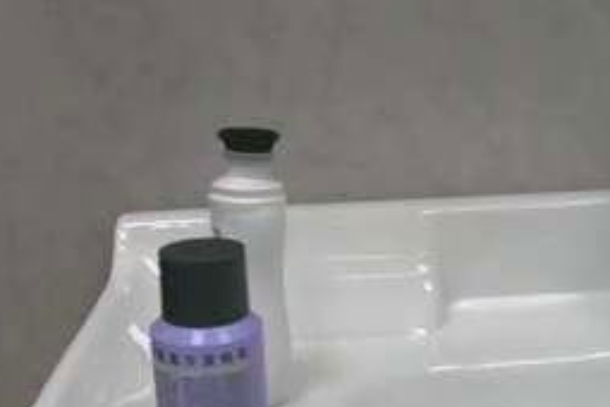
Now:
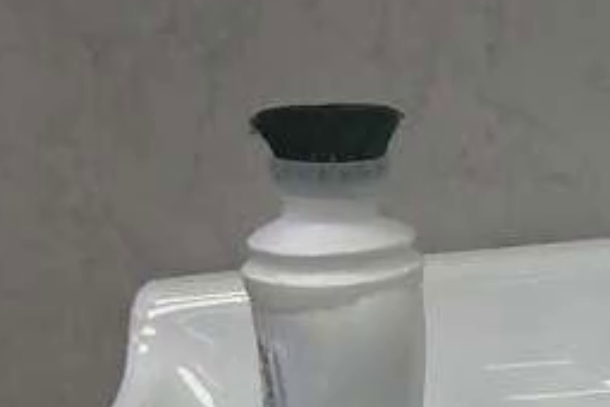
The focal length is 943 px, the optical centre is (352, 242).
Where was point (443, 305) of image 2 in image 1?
[294, 231]
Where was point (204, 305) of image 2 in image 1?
[156, 226]
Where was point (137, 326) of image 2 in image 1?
[120, 237]
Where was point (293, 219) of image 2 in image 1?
[232, 175]
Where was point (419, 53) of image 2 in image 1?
[286, 91]
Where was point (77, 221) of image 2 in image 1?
[79, 175]
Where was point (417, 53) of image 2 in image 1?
[285, 91]
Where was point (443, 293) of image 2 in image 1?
[294, 225]
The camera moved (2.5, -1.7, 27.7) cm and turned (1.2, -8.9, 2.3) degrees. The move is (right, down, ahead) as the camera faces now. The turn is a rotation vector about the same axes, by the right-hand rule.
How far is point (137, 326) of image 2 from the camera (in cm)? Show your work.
Match in image 1: (120, 237)
Lens distortion: small
Corrected for the turn = (120, 237) rotated by (-1.2, 8.9, -2.3) degrees = (271, 263)
Parallax in x = 271 - 137 = 134 px
Pixels from centre = 271 - 352 = -81 px
Depth = (focal length · move right - pixels from centre · move ahead) / parallax = (943 · 2.5 - (-81) · 27.7) / 134 = (2357.5 - (-2243.7)) / 134 = 4601.2 / 134 = 34.3 cm
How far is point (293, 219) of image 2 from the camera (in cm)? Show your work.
Match in image 1: (232, 175)
Lens distortion: small
Corrected for the turn = (232, 175) rotated by (-1.2, 8.9, -2.3) degrees = (377, 197)
Parallax in x = 377 - 293 = 84 px
Pixels from centre = 377 - 352 = 25 px
Depth = (focal length · move right - pixels from centre · move ahead) / parallax = (943 · 2.5 - 25 · 27.7) / 84 = (2357.5 - 692.5) / 84 = 1665 / 84 = 19.8 cm
